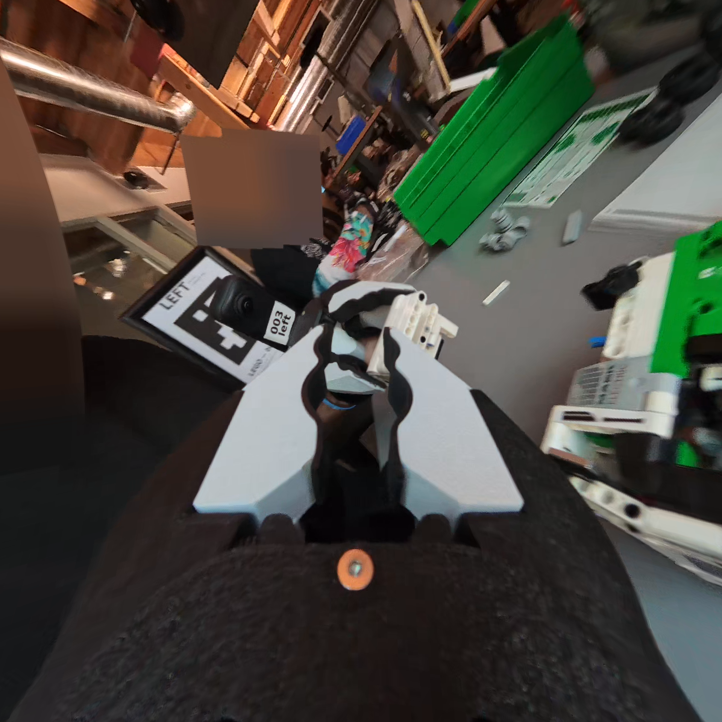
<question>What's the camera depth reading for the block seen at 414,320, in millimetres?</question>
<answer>191mm.</answer>
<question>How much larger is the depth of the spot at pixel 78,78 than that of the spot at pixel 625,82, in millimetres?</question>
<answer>1694mm.</answer>
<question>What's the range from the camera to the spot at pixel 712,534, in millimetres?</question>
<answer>84mm.</answer>
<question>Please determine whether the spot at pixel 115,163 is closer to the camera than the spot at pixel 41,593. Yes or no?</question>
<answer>No.</answer>
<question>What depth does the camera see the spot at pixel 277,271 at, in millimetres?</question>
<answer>1142mm.</answer>
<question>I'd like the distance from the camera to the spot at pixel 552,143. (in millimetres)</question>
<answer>433mm.</answer>
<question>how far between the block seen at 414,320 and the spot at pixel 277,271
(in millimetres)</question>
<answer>1059mm.</answer>
